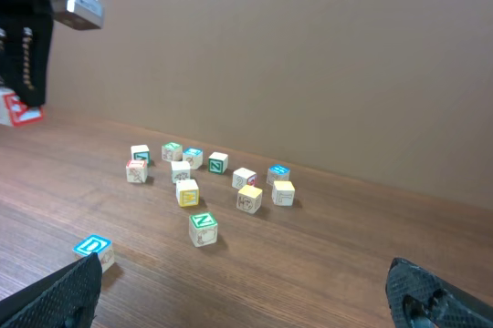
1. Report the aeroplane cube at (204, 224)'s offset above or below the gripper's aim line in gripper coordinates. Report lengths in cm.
15.4 down
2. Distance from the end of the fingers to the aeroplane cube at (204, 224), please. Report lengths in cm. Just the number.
28.6
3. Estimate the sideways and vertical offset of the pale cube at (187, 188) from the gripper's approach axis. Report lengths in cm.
8.9 left and 15.1 down
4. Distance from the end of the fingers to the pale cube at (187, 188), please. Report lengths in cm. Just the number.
36.8
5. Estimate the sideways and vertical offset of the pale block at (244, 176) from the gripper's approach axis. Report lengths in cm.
0.4 left and 16.1 down
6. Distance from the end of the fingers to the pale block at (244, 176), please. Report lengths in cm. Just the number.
41.6
